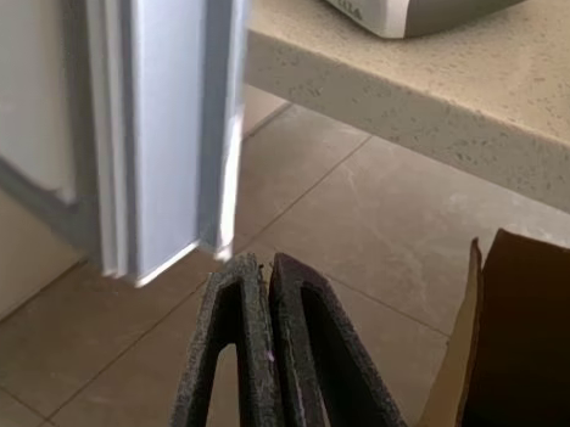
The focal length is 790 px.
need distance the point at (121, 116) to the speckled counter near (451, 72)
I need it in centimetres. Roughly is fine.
Somewhere around 23 centimetres.
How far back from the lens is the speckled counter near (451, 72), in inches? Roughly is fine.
20 inches, roughly.
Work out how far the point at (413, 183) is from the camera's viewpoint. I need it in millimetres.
1813 millimetres, roughly.
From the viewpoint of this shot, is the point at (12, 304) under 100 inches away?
yes
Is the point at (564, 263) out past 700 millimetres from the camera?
yes
